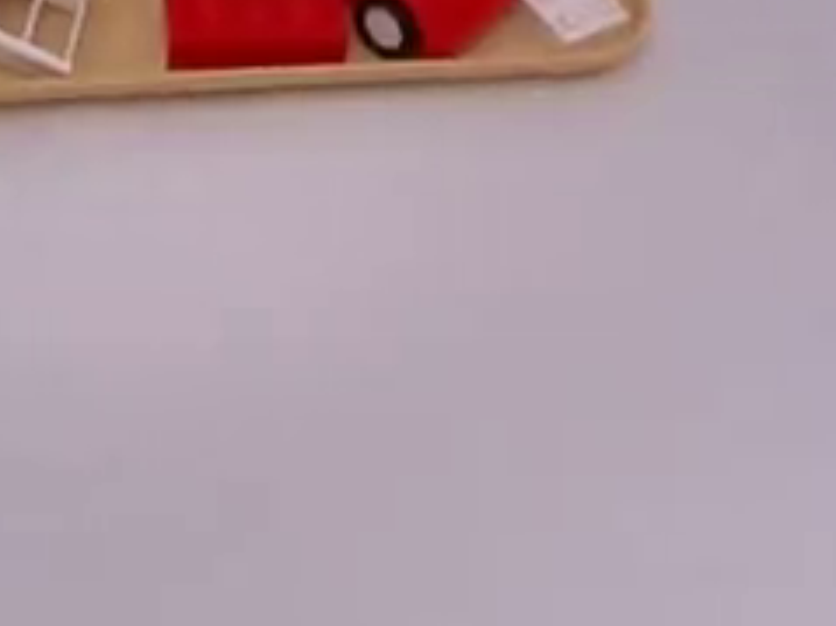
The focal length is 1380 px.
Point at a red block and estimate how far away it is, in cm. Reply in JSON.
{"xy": [222, 19], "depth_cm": 48.0}
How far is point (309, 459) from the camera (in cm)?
40.7
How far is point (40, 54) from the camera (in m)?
0.47
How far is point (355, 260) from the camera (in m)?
0.45
